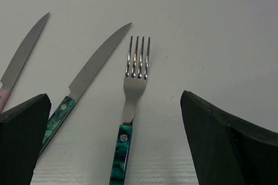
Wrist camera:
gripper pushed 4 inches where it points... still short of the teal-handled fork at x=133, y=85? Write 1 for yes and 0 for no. 0
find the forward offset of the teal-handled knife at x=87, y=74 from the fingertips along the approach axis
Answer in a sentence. To be level with the teal-handled knife at x=87, y=74, the gripper must still advance 7.9 centimeters.
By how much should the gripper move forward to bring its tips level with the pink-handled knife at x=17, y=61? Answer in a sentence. The forward distance from the fingertips along the tool axis to the pink-handled knife at x=17, y=61 is 10.0 centimeters.
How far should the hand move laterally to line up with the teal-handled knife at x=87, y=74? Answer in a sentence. The lateral shift required before the jaws line up with the teal-handled knife at x=87, y=74 is 3.4 centimeters to the left.
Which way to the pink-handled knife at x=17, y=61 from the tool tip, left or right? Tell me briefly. The pink-handled knife at x=17, y=61 lies to the gripper's left.
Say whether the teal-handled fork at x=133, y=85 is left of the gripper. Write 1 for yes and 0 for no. 0
